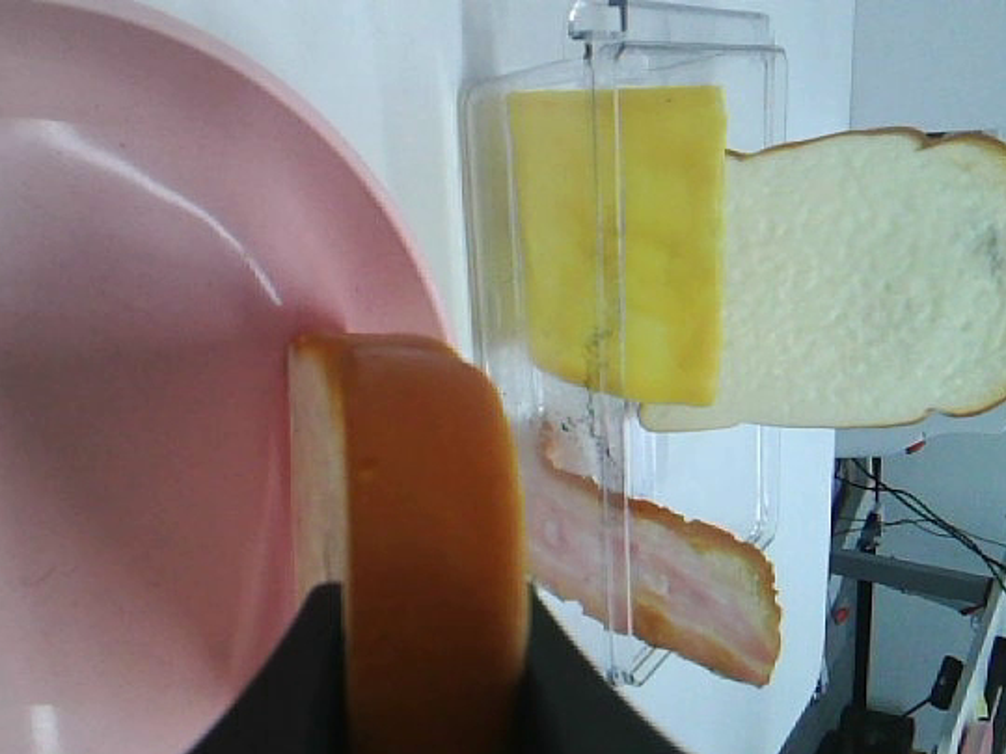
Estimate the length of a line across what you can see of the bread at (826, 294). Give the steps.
Real span ≈ 9.9 cm
Opposite edges: (823, 138), (830, 425)
Apparent span = sqrt((830 - 823)^2 + (425 - 138)^2) = 287 px
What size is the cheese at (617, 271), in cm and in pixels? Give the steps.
Real span ≈ 7.8 cm
Opposite edges: (617, 92), (617, 393)
Apparent span = 393 - 92 = 301 px
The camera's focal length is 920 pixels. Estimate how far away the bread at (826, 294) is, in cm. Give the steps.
Distance = focal length * real span / apparent span = 920 * 9.9 / 287 = 31.7 cm
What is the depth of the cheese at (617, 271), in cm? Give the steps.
Distance = focal length * real span / apparent span = 920 * 7.8 / 301 = 23.8 cm
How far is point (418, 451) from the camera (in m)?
0.091
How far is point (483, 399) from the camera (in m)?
0.097
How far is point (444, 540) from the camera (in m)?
0.089
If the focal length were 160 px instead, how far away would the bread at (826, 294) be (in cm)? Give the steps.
Distance = focal length * real span / apparent span = 160 * 9.9 / 287 = 5.5 cm
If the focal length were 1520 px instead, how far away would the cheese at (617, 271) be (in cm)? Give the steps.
Distance = focal length * real span / apparent span = 1520 * 7.8 / 301 = 39.4 cm
